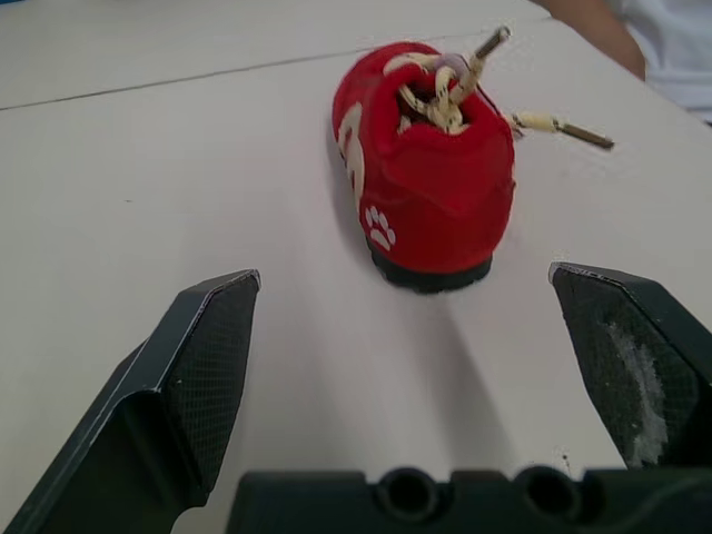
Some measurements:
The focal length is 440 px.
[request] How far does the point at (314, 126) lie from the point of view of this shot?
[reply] 23.4 cm
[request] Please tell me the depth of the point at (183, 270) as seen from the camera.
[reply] 17.3 cm
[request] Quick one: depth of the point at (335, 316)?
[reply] 15.8 cm
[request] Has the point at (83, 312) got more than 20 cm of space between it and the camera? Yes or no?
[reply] No
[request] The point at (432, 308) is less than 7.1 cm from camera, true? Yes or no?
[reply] No
